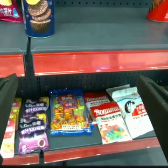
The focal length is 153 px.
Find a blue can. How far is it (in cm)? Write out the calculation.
Position in the image: (39, 17)
Edge pixels: (24, 19), (54, 19)
Size in pixels = 54 - 24 = 30 px
Actual size: about 6.2 cm
Depth = focal length * actual size / size in pixels = 153 * 6.2 / 30 = 31.6 cm
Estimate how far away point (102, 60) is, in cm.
29.3
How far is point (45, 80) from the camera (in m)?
0.702
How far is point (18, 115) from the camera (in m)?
0.655
